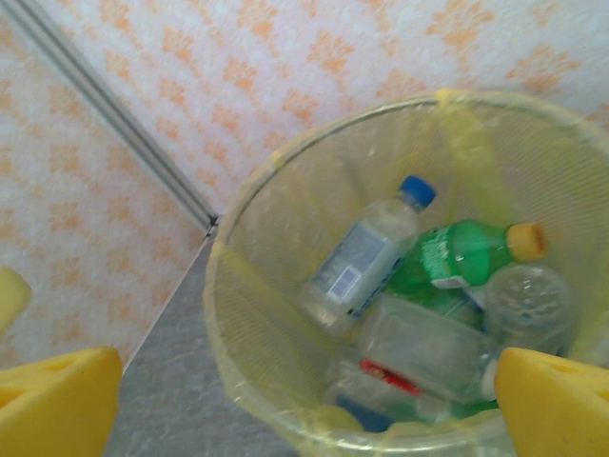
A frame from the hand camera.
Wedging a spacer between the yellow-orange cap located at (527, 245) and the blue cap located at (413, 186), should it be placed just right or left of the blue cap located at (413, 186) in the image?
=> Right.
Could the gripper sweep through the whole right half of the photo and hit the part of the bin located at (506, 157)?
=> Yes.
Looking from the camera, should the label 'the blue cap located at (413, 186) is on the left of the yellow-orange cap located at (527, 245)' be rejected?
=> No.
